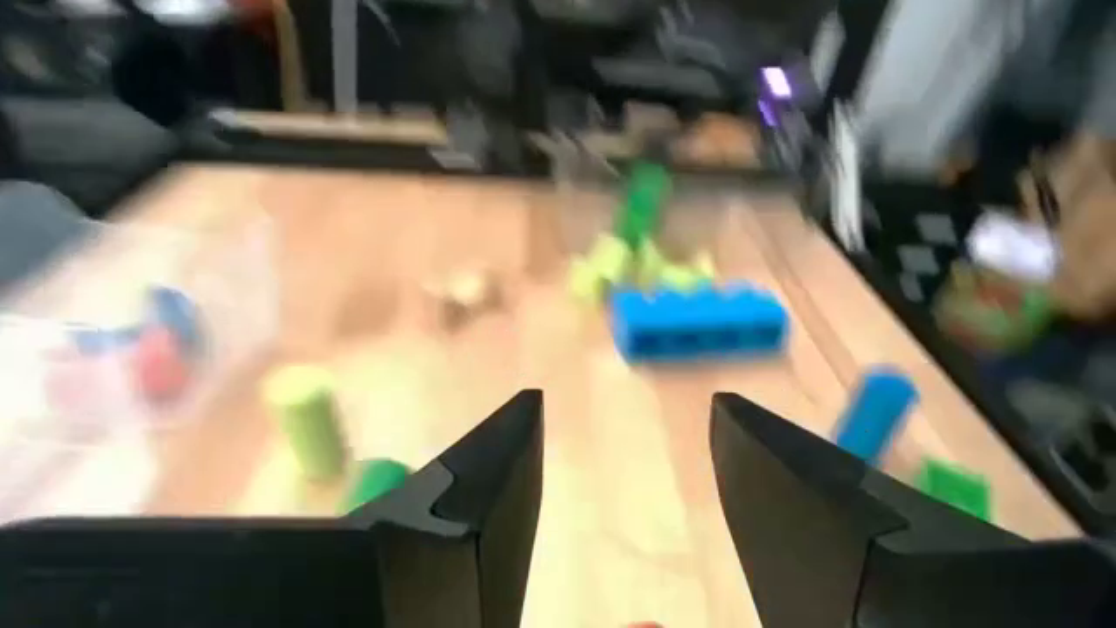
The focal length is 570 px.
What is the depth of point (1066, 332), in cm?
100.4
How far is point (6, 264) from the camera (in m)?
0.397
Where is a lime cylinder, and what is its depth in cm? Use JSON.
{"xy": [300, 384], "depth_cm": 28.4}
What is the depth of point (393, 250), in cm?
51.5
